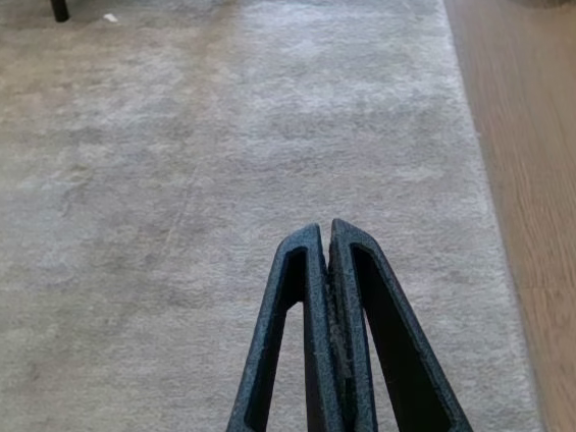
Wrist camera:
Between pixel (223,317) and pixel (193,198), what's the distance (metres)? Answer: I get 0.218 metres.
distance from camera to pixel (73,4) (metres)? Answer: Around 1.340 metres.
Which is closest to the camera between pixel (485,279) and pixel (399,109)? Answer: I'd say pixel (485,279).
